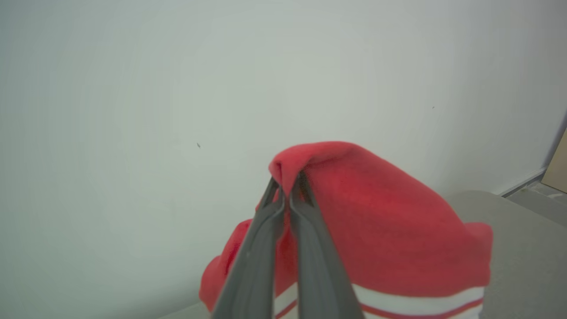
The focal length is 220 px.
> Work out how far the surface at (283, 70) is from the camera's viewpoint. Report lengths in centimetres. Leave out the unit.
39.4
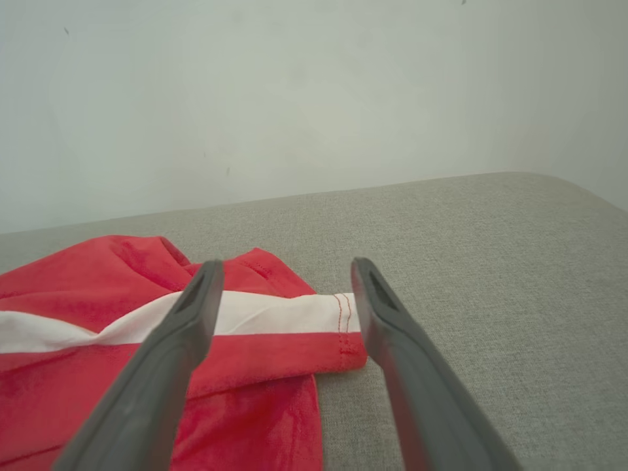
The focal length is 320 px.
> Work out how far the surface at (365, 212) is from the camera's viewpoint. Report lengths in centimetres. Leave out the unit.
36.0
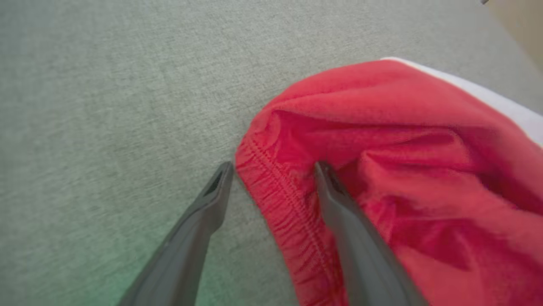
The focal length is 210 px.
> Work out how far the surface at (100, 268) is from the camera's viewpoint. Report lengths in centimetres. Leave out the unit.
7.5
